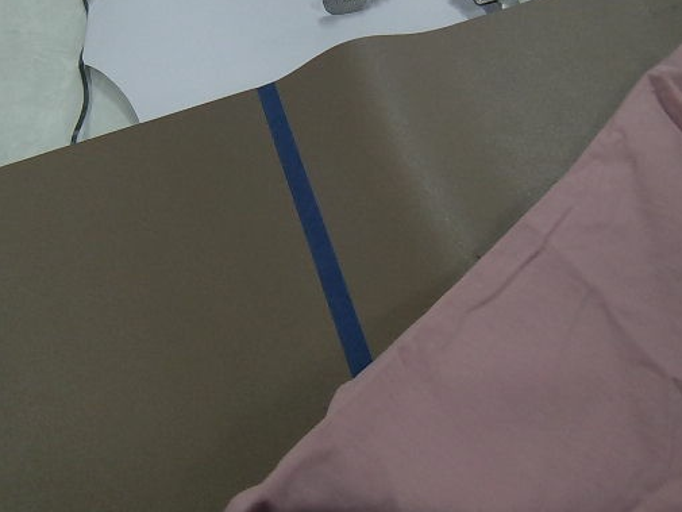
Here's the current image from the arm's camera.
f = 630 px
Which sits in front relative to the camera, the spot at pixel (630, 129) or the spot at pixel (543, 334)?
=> Looks like the spot at pixel (543, 334).
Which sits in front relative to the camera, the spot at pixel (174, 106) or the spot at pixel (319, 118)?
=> Looks like the spot at pixel (319, 118).
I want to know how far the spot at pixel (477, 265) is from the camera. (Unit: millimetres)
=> 269 millimeters or so.
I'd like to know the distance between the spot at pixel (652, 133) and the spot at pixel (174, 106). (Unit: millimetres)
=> Approximately 321 millimeters.
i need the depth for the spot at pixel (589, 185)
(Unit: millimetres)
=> 284 millimeters, roughly.
